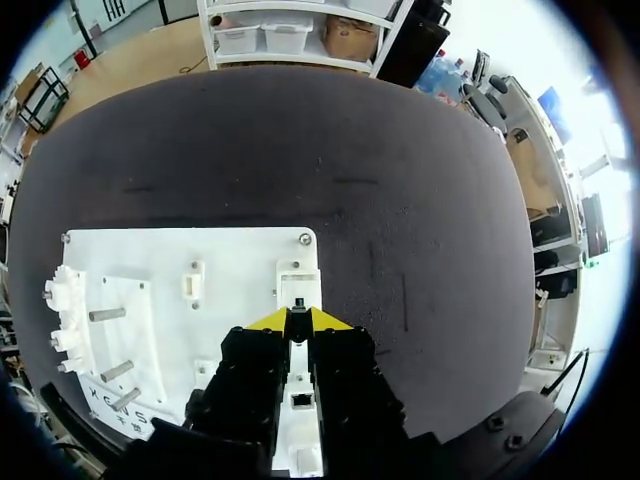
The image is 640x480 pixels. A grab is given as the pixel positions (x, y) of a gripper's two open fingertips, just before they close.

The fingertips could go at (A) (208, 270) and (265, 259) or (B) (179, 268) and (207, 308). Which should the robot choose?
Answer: B

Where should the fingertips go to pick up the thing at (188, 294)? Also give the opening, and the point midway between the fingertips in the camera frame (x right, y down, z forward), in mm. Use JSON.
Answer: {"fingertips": [[175, 282], [215, 285]], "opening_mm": 34, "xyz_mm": [-86, 38, 140]}

